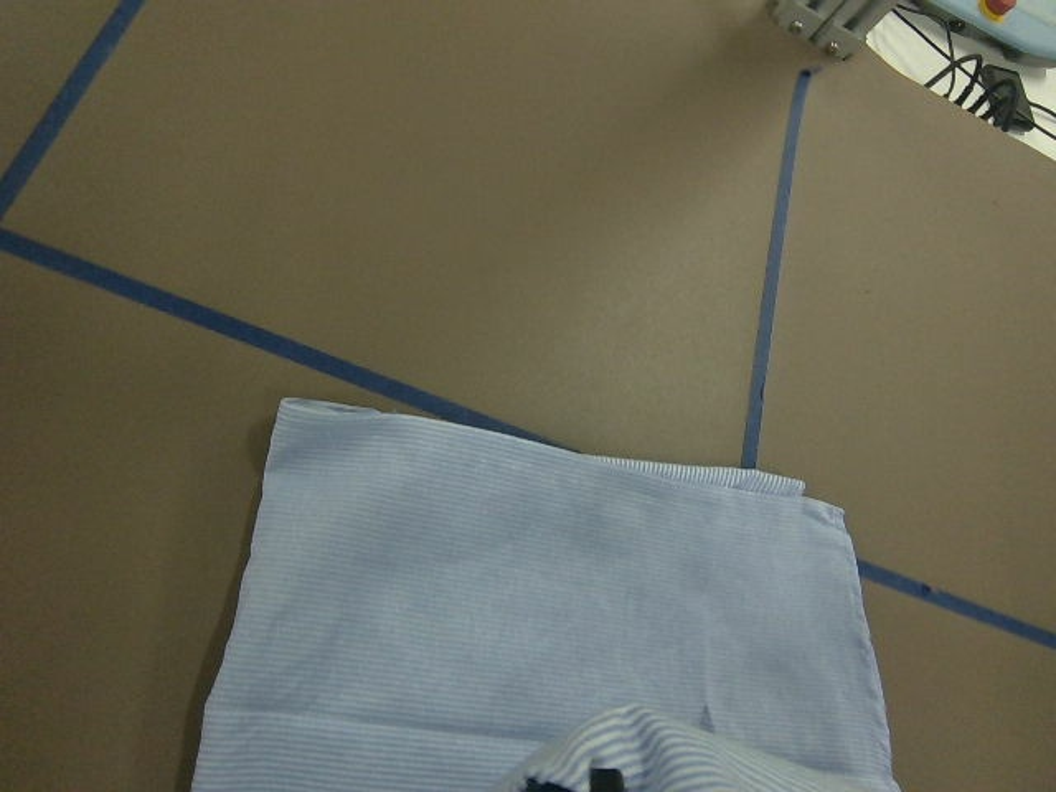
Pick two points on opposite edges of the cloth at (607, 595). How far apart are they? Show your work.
Real span ≈ 31.6 cm
Opposite edges: (241, 595), (860, 595)
Span in the image = 860 - 241 = 619 px
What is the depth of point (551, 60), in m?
0.484
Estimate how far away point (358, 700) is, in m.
0.325
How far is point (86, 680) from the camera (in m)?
0.306
